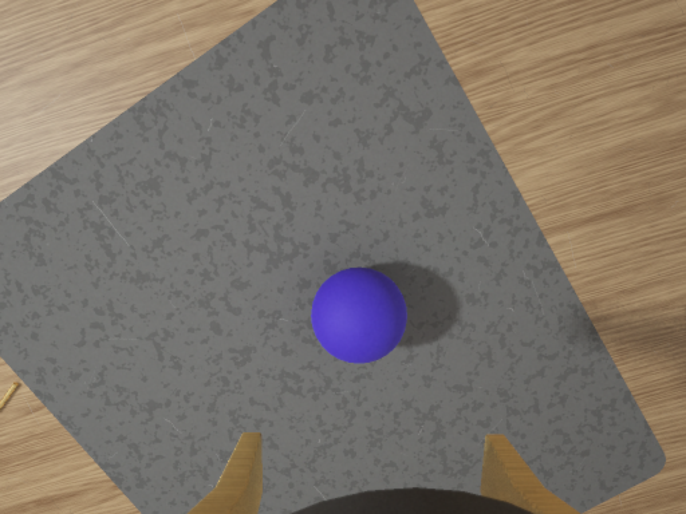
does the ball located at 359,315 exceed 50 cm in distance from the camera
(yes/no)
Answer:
no
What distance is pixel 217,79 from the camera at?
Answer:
26.0 cm
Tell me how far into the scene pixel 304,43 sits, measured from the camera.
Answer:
25.6 cm
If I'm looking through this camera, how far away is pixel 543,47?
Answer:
25.9 cm
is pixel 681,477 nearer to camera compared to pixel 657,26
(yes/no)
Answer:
no
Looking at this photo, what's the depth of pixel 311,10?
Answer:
25.2 cm
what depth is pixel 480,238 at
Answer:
28.3 cm
